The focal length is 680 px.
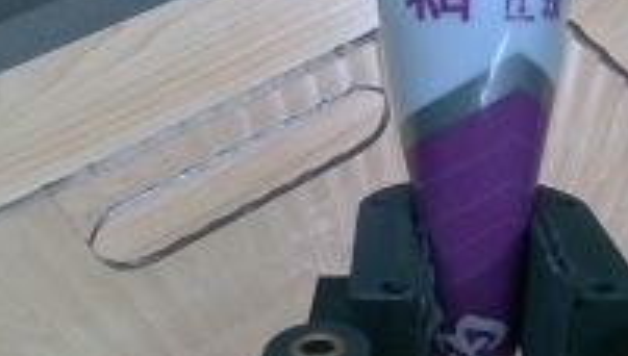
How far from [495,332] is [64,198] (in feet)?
0.206

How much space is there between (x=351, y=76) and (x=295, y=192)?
26mm

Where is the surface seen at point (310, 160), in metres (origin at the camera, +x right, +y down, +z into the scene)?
(0.000, -0.003, 0.118)

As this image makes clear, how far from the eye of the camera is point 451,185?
0.087 meters

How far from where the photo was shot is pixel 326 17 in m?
0.306

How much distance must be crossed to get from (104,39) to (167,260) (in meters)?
0.226

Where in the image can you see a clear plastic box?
(204,163)

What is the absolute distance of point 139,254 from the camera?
0.369 ft

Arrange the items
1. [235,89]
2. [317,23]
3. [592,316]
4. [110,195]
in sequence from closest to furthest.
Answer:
1. [592,316]
2. [110,195]
3. [235,89]
4. [317,23]

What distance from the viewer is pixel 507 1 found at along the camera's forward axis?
0.080m

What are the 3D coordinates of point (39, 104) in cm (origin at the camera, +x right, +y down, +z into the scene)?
(-11.2, -3.0, 29.5)

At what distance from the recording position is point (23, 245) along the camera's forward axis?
0.101m

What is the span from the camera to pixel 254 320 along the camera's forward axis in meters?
0.141

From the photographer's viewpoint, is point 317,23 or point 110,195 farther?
point 317,23

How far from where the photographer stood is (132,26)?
0.321m

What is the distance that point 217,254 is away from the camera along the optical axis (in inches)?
4.81

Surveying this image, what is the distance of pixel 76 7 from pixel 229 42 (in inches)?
49.61

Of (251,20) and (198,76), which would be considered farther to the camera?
(251,20)
